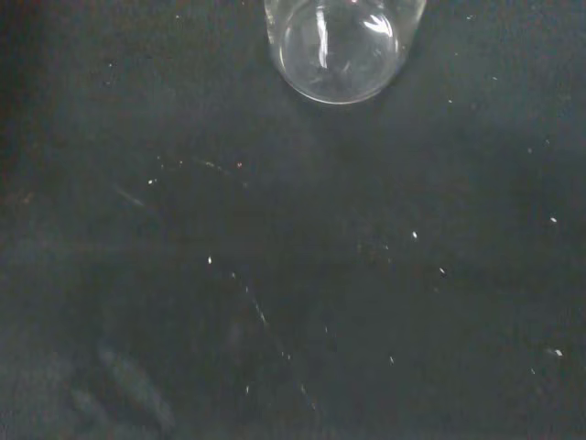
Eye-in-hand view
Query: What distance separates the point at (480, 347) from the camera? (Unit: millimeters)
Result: About 224 millimeters.
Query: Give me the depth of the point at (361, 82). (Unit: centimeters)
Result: About 25 centimeters.
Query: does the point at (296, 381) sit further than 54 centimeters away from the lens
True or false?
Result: False.
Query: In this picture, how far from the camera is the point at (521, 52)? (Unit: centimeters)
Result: About 26 centimeters.
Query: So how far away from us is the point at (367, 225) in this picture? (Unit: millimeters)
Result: About 239 millimeters.
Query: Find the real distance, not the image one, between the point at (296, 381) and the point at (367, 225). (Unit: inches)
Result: About 3 inches.
